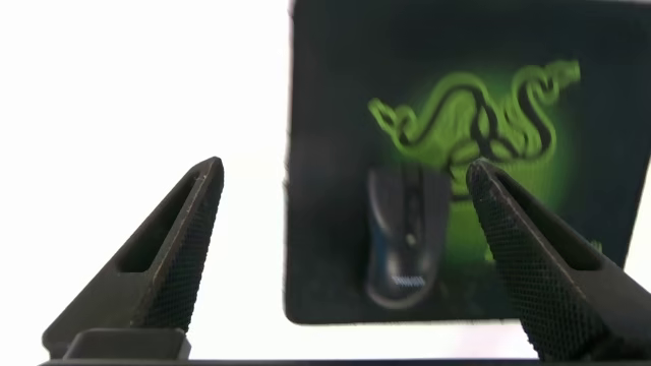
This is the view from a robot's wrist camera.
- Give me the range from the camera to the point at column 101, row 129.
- roughly 6.4 inches
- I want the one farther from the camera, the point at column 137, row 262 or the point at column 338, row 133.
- the point at column 338, row 133
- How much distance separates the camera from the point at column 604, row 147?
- roughly 6.8 inches
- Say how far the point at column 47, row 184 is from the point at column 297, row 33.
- roughly 5.9 inches
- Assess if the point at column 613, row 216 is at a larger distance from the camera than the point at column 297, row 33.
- yes
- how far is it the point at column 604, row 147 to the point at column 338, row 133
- roughly 5.6 inches
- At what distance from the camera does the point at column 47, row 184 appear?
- roughly 6.6 inches
